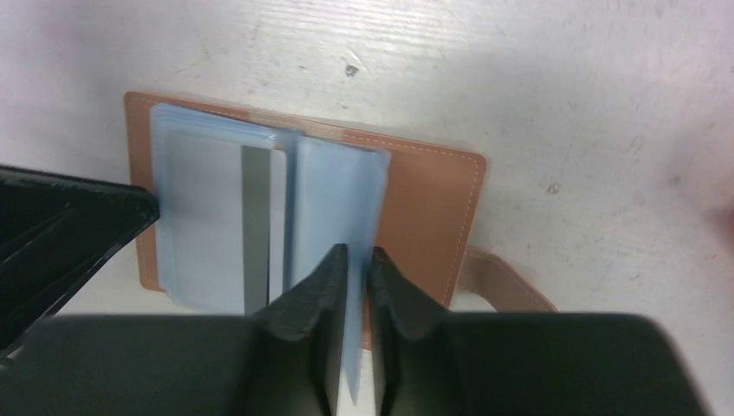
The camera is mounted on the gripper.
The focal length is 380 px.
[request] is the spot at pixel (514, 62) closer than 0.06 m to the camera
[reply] no
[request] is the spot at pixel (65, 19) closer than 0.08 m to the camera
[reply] no
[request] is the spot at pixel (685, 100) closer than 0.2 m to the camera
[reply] yes
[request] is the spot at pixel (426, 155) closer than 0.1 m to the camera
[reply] no
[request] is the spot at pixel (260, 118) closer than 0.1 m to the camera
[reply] no
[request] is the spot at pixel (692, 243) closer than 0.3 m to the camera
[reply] yes
